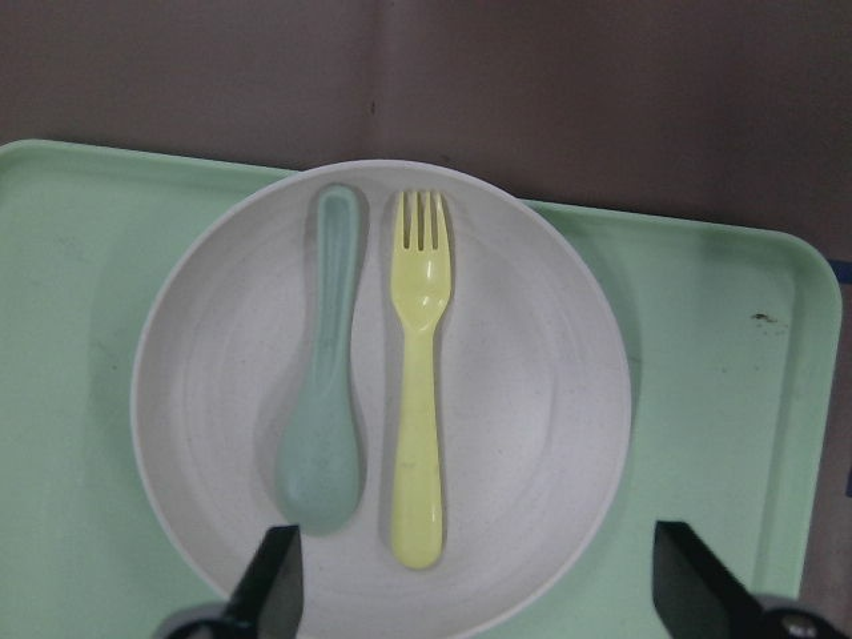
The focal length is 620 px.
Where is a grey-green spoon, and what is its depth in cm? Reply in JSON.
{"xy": [326, 400], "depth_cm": 26.3}
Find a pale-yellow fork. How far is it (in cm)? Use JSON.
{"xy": [422, 386], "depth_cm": 26.2}
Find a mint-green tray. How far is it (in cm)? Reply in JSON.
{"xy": [720, 333], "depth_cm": 27.7}
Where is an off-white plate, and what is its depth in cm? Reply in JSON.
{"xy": [533, 400], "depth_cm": 27.2}
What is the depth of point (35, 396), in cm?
26.4
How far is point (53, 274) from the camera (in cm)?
26.2
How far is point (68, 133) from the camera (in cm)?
26.1
